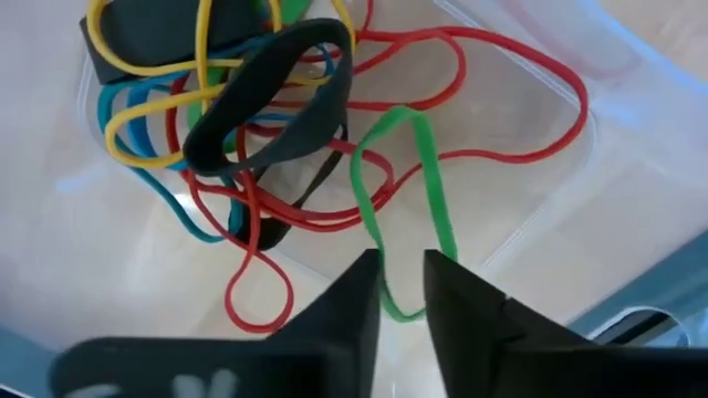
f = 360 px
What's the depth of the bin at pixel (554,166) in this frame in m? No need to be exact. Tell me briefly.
Around 0.13 m.
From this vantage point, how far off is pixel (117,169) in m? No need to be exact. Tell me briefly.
Maybe 0.15 m.
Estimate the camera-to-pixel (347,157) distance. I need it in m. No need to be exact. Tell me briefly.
I'd say 0.14 m.
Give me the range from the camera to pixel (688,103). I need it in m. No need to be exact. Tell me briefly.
Maybe 0.12 m.
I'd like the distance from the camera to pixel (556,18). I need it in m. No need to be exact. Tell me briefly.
About 0.11 m from the camera.
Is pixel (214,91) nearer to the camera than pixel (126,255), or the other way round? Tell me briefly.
Pixel (214,91) is closer.
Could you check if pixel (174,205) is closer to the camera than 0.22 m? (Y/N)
Y
